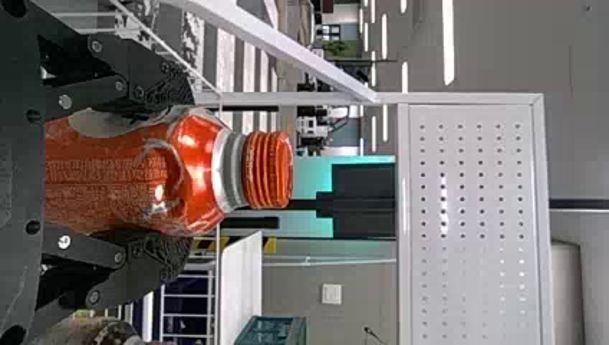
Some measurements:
Query: is the surface at <352, 125> closer than 5 m to the camera
True or false?
Result: False.
Query: How far away does the surface at <354, 194> sit from the point where this was shot (m)?
Result: 1.35 m.
Query: What's the extra depth of the surface at <306, 272> beyond the surface at <421, 240> (m)?
Result: 1.62 m.
Query: What depth does the camera see the surface at <556, 15> at (m)?
Result: 2.10 m.
Query: How far do you reckon the surface at <354, 194> is from the surface at <556, 15> (m)?
Result: 2.05 m.
Query: Say whether the surface at <466, 216> sits closer to the lens than the surface at <583, 186> does. True or false?
Result: True.
